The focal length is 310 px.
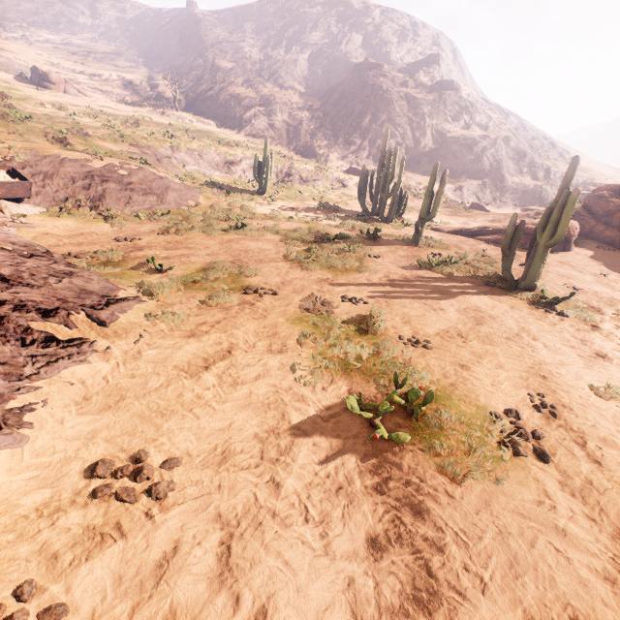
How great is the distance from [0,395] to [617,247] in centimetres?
2337

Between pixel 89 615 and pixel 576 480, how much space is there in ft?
15.7

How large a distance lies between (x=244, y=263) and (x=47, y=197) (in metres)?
9.56

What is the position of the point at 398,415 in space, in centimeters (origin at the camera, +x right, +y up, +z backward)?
(121, -144, -423)

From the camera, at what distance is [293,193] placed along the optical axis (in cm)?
2950

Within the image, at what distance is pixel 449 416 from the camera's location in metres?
4.32

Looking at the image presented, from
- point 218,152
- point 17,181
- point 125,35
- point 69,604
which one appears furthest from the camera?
point 125,35

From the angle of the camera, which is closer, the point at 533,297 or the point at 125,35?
the point at 533,297

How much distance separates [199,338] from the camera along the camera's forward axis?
5.43 m

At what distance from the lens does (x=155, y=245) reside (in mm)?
10445

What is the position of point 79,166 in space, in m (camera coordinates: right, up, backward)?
(-10.25, 6.41, -13.80)

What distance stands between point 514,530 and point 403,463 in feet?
3.65

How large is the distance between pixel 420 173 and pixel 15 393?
50.9 m

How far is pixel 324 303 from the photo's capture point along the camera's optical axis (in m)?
6.91

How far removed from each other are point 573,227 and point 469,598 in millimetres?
18828

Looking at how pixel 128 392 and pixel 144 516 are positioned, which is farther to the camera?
pixel 128 392

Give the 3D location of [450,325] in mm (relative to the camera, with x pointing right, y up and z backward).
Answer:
(3183, -361, -7000)

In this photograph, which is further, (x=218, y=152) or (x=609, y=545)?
(x=218, y=152)

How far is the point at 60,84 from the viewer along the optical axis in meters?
43.2

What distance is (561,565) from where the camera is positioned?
2.73 meters

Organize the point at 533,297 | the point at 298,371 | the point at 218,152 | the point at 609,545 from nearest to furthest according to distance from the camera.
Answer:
the point at 609,545 < the point at 298,371 < the point at 533,297 < the point at 218,152

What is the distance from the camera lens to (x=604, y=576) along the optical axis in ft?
8.77

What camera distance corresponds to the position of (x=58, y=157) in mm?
13531
